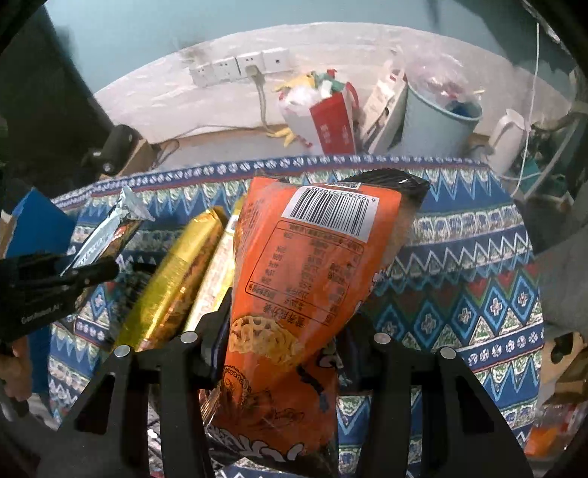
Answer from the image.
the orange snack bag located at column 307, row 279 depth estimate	7.2 centimetres.
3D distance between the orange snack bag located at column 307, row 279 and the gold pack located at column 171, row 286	13.6 centimetres.
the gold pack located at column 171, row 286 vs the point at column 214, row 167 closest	The gold pack located at column 171, row 286.
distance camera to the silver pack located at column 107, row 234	15.3 centimetres.
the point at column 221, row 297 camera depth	16.5 centimetres.
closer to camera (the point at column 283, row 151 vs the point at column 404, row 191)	The point at column 404, row 191.
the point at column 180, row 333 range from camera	16.3 centimetres.
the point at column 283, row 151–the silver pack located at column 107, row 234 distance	70.0 centimetres.
